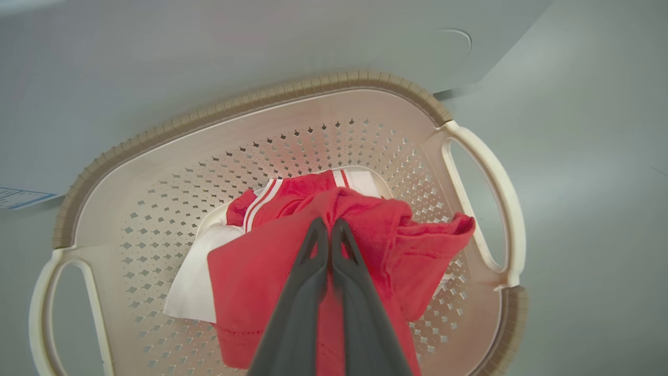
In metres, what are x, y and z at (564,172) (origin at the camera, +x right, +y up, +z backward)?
(0.390, 0.046, -0.416)

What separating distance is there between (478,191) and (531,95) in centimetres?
21.6

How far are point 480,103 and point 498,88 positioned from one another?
4.9cm

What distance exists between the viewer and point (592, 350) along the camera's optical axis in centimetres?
37.5

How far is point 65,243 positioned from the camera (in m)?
0.162

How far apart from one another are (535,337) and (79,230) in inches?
21.23

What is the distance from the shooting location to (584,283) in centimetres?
39.2

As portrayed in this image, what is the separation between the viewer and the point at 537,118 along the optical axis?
0.418 meters

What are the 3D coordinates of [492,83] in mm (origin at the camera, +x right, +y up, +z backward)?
(258, 189, -405)

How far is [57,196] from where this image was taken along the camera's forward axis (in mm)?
220

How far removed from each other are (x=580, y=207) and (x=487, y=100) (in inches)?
9.53

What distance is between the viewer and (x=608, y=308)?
0.395 m

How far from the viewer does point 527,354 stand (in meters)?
0.350

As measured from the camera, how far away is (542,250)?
0.382m

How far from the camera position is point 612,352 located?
0.382m

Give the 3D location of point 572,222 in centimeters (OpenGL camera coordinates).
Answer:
(39.1, -3.7, -40.4)

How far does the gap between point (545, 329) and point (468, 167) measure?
0.879 ft

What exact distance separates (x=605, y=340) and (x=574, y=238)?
174mm
